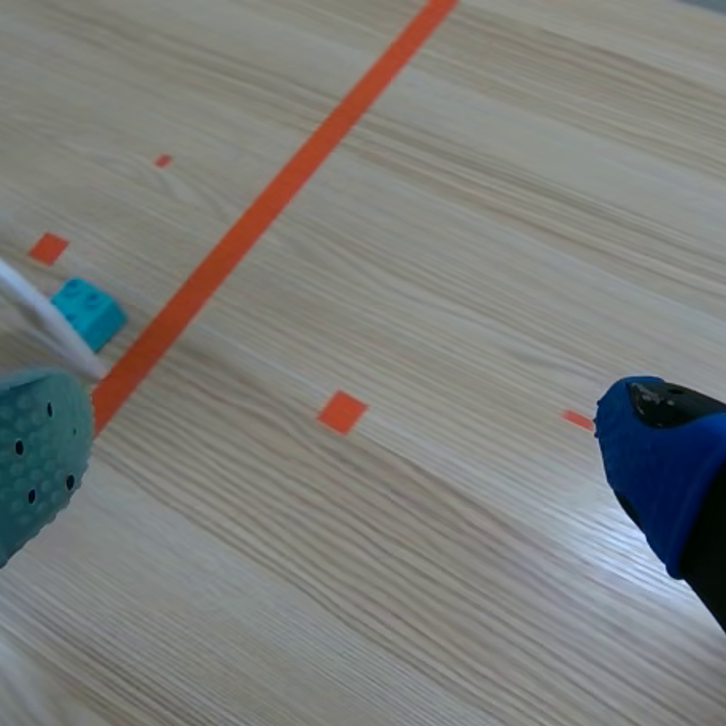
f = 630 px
Input: gripper aperture needed for the light blue block at pixel 89,308?
Output: 24 mm
Input: How much distance separates the camera from the light blue block at pixel 89,308?
Output: 337 mm
Input: Determine the distance from the white disc at pixel 32,310 to the light blue block at pixel 89,308.
Output: 35 mm
Input: From this vantage point, how far off is the white disc at pixel 32,310?
Output: 342 mm
